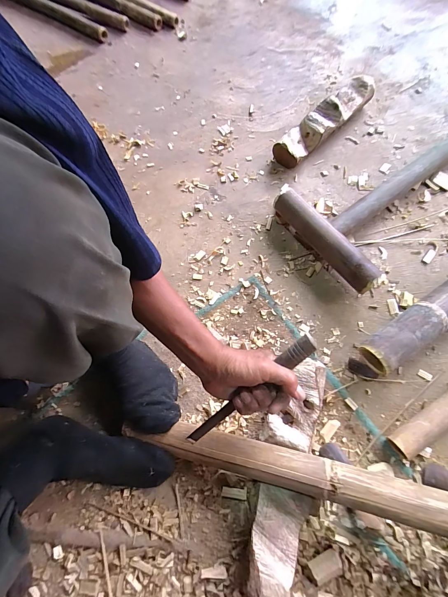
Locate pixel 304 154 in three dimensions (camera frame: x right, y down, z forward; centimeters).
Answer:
(18.9, -33.7, 63.3)

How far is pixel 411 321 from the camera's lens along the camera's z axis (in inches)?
18.12

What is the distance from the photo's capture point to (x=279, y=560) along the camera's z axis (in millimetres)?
385

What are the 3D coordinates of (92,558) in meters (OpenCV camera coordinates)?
(-0.210, 0.415, 0.433)

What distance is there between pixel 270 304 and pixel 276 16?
2.856 feet

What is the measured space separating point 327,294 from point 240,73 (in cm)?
65.4

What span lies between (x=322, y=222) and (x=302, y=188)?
0.157 m

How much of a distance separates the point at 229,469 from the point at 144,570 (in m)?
0.220

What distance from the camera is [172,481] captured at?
1.520ft

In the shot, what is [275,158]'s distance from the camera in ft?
2.108

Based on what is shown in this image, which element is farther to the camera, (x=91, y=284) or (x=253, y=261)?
(x=253, y=261)

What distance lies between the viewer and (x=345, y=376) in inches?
19.83

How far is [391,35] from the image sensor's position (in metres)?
0.763

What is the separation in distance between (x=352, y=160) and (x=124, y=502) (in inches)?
33.18

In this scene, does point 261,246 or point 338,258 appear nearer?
point 338,258

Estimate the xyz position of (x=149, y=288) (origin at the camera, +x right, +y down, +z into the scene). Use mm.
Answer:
(-91, -12, 334)

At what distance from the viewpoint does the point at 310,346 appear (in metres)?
0.347

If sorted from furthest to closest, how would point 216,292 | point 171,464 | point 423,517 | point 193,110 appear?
point 193,110, point 216,292, point 171,464, point 423,517

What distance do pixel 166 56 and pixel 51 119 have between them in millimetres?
845

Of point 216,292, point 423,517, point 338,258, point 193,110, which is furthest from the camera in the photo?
point 193,110

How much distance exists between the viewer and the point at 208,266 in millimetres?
581

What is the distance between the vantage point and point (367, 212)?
1.781 feet

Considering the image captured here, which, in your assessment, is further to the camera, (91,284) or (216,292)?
(216,292)
